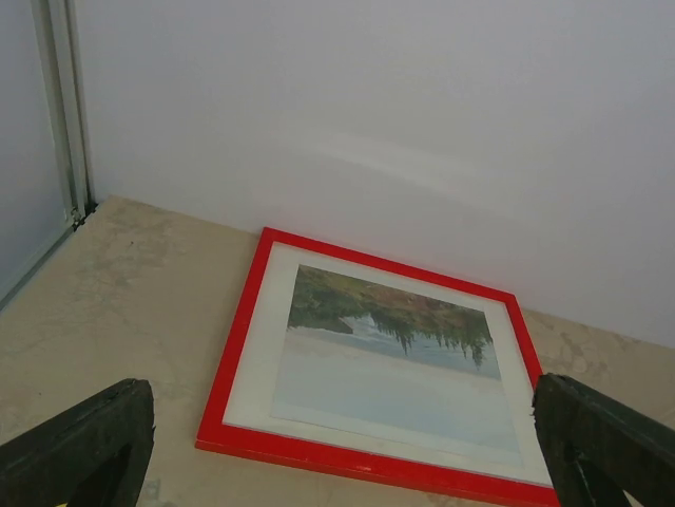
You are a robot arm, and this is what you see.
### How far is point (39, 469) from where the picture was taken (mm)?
61 millimetres

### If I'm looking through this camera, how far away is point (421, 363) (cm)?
54.9 centimetres

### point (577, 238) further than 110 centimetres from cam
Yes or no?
no

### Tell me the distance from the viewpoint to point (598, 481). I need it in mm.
78 millimetres

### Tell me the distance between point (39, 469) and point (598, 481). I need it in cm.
9.7 centimetres

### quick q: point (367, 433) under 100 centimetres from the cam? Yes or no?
yes

